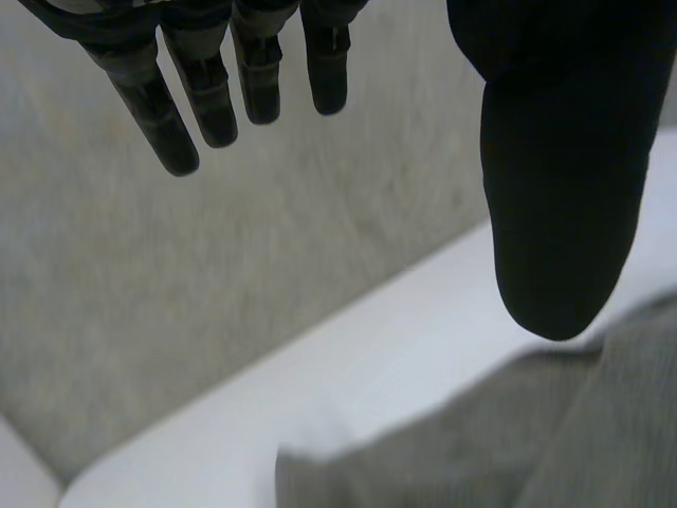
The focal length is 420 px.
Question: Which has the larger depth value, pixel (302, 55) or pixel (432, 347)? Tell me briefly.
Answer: Probably pixel (302, 55).

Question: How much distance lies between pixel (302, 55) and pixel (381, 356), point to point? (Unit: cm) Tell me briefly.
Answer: ~46.4 centimeters

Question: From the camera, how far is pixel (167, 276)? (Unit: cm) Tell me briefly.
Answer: 61.8 centimeters, roughly.

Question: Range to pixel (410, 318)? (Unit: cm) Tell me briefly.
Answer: Somewhere near 59.1 centimeters.

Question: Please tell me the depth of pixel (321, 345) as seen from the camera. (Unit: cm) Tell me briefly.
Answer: 62.9 centimeters, roughly.

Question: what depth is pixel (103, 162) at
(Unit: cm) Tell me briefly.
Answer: Estimated at 56.8 centimeters.

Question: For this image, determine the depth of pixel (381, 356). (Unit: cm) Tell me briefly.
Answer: Close to 54.9 centimeters.

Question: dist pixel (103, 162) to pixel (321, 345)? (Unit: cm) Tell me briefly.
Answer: ~40.3 centimeters

